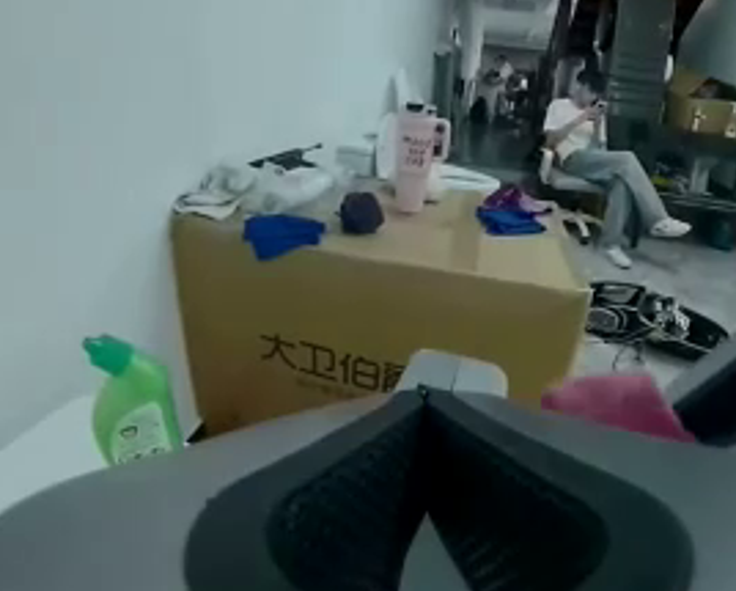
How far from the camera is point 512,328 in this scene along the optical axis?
0.68 m

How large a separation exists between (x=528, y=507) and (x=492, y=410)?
3.3 centimetres

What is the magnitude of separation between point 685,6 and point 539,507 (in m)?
4.64

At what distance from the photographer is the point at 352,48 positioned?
4.490 ft

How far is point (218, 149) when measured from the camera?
870mm

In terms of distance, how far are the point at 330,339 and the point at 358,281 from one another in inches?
5.35

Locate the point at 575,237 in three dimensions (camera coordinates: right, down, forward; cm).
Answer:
(132.1, -33.0, 243.6)

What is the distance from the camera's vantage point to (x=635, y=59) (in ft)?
7.35

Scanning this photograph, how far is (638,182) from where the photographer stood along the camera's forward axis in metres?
1.95

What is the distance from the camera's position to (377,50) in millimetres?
1617

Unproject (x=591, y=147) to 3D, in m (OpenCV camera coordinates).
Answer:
(1.396, -0.884, 2.230)

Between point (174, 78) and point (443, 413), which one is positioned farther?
point (174, 78)

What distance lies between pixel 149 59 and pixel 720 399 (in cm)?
84.3

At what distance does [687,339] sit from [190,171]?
1728 millimetres

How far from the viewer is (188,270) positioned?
0.84 m

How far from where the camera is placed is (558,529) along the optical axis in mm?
66

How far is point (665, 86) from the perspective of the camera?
7.515 feet

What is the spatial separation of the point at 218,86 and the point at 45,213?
1.486 feet

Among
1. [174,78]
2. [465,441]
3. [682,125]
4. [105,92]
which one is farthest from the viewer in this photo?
[682,125]

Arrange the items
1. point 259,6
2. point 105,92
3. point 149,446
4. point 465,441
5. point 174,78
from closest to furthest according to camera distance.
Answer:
1. point 465,441
2. point 149,446
3. point 105,92
4. point 174,78
5. point 259,6

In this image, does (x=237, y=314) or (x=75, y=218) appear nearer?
(x=75, y=218)

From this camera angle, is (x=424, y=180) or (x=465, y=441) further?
(x=424, y=180)

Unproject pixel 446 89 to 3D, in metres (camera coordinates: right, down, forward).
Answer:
(0.581, -1.558, 2.844)
